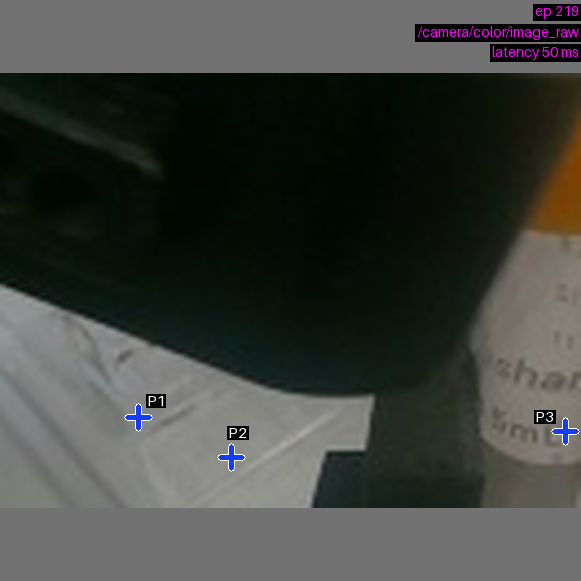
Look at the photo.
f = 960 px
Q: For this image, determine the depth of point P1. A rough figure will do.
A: approx. 202 mm
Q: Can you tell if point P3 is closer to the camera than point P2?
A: yes
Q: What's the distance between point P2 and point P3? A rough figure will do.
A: approx. 153 mm
